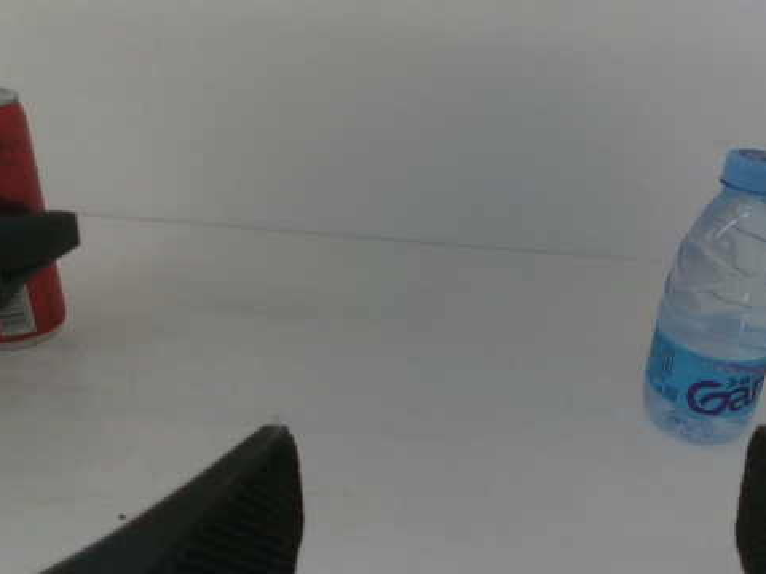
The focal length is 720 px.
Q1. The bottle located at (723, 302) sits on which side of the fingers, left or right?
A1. right

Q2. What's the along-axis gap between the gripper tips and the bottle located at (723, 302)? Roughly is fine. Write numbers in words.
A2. twenty-five centimetres

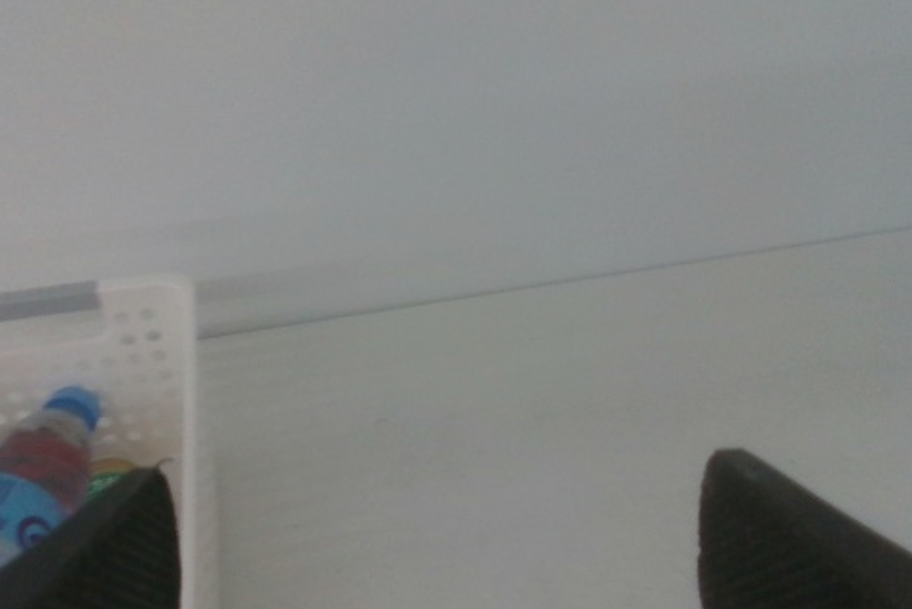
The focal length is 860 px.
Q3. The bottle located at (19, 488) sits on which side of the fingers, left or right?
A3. left

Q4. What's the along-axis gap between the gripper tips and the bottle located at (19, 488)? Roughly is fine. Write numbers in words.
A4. twenty-seven centimetres

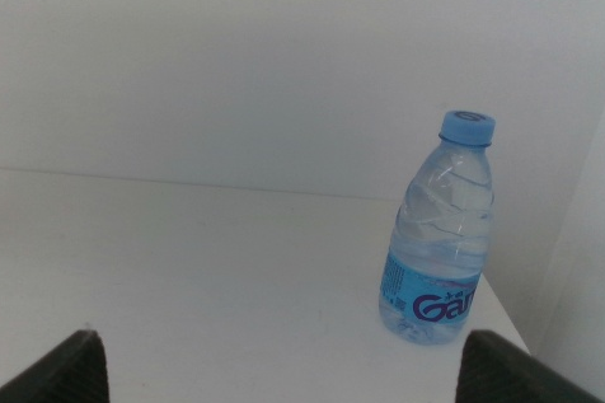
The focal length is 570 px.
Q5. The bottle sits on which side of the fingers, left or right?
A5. right

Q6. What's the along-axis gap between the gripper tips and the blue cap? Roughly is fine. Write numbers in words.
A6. twenty-four centimetres

